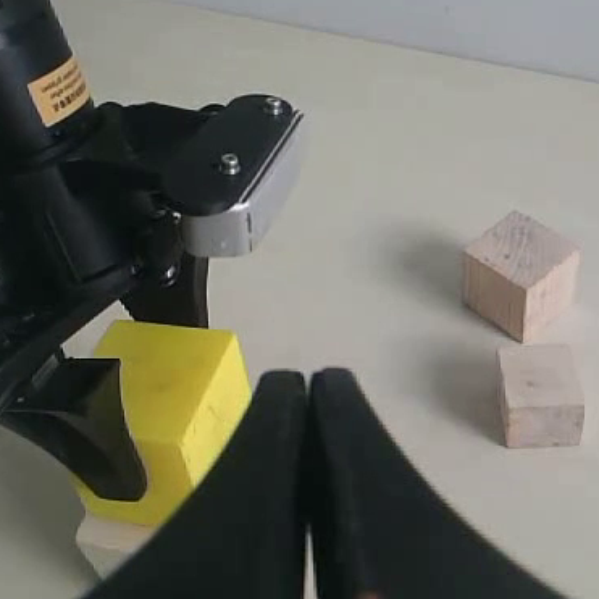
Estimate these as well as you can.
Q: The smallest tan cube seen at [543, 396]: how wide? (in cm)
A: 4.1
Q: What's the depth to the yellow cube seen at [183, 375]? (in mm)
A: 350
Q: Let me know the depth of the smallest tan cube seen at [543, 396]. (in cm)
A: 42.3
